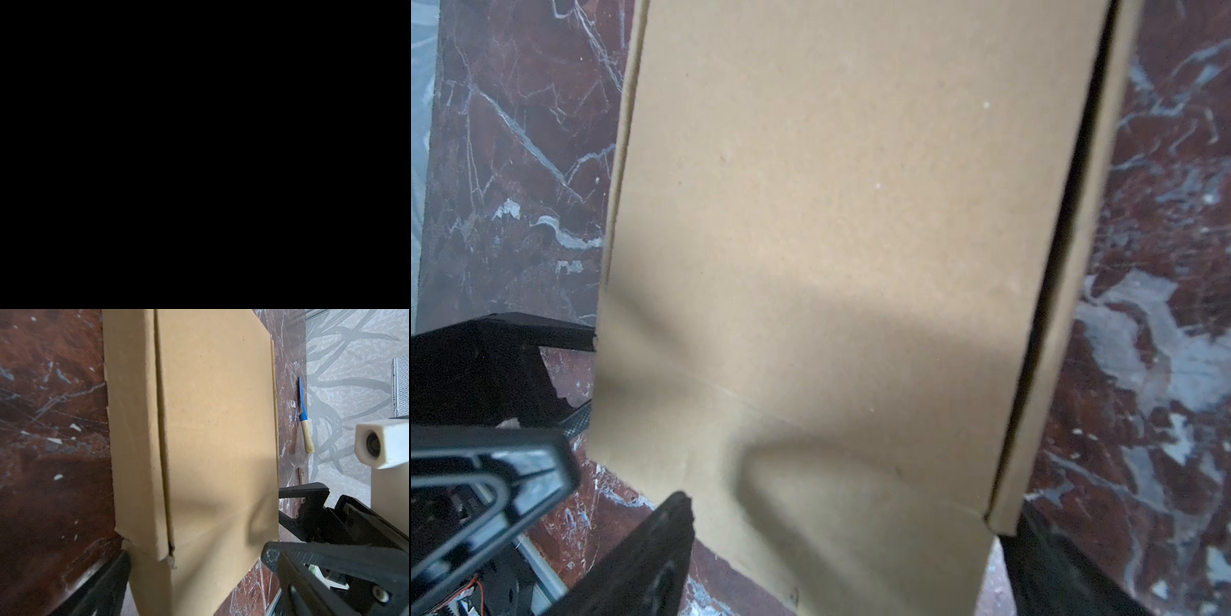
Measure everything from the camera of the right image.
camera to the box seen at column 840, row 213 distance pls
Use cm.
8.7 centimetres
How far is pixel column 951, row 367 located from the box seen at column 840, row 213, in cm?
4.4 centimetres
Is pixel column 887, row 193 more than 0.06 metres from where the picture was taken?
Yep
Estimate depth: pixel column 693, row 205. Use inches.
4.6 inches
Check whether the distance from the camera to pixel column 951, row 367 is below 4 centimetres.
Nope
